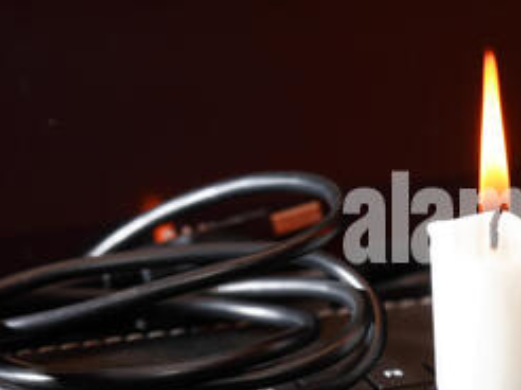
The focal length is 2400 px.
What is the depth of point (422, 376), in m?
0.523
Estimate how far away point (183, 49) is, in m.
0.573
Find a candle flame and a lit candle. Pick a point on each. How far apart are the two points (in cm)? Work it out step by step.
Candle flame: pixel (492, 143), depth ~ 49.1 cm
Lit candle: pixel (517, 312), depth ~ 49.1 cm
Gap in the image plane ~ 3.5 cm
Depth gap = 49.1 - 49.1 = 0.0 cm
Total distance = sqrt(gap in the image plane**2 + depth gap**2) = sqrt(3.5**2 + 0.0**2) = 3.5 cm
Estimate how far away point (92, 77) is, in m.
0.564
